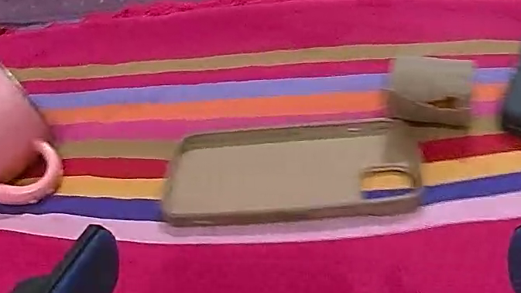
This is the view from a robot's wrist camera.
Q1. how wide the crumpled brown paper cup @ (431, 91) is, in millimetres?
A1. 53 millimetres

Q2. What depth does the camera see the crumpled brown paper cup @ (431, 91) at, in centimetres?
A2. 28.7 centimetres

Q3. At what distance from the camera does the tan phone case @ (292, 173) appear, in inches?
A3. 10.9 inches

